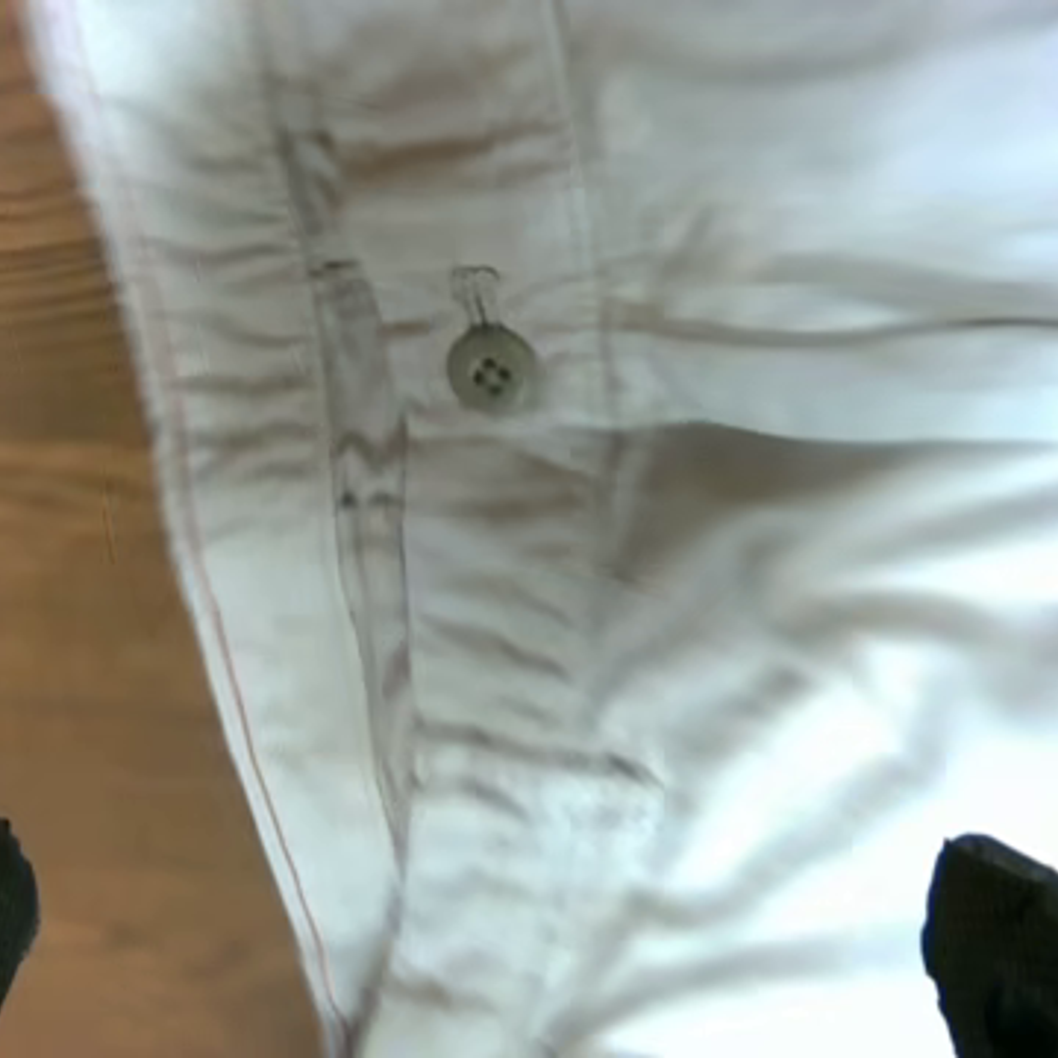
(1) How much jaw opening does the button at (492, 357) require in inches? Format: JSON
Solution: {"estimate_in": 0.6}
